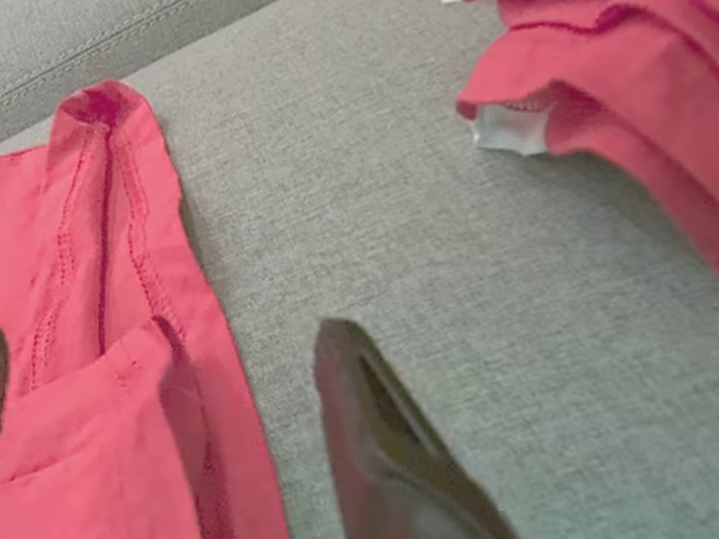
### The surface at column 169, row 408 and the surface at column 346, row 99: which of them is farther from the lens?
the surface at column 346, row 99

### Taking 50mm as the threshold, is the surface at column 400, row 477 beyond it from the camera? (Y/N)
Y

### Can you tell how much farther the camera is from the surface at column 282, row 17 than from the surface at column 624, row 35? A rough figure will do.
162mm

### What's the distance to the surface at column 219, row 230 from the camera position? A rough figure will do.
206mm

### Check whether the distance from the camera to the surface at column 510, row 210 exceeds 250mm. (Y/N)
N

